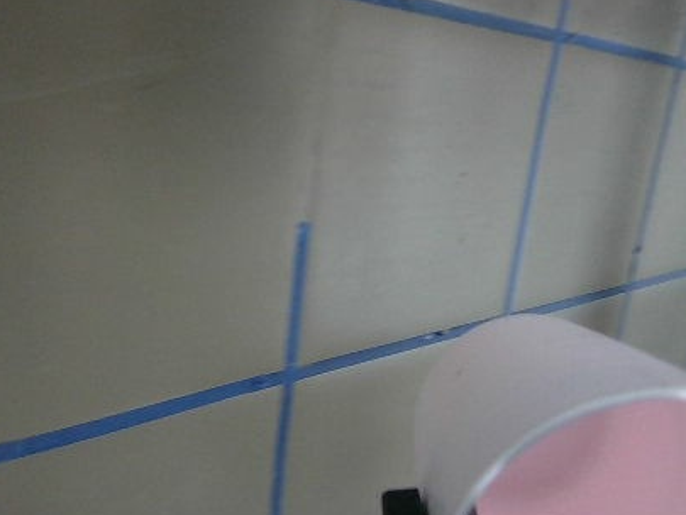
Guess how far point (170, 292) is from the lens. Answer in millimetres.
I'd estimate 416 mm.
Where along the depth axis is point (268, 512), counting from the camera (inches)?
Looks like 20.8 in.
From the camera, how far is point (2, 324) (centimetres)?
It's 35.7 cm away.
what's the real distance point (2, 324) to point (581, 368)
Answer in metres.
Around 0.285 m.
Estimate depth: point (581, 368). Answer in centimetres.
That's 15.4 cm.
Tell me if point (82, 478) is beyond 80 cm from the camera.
No.
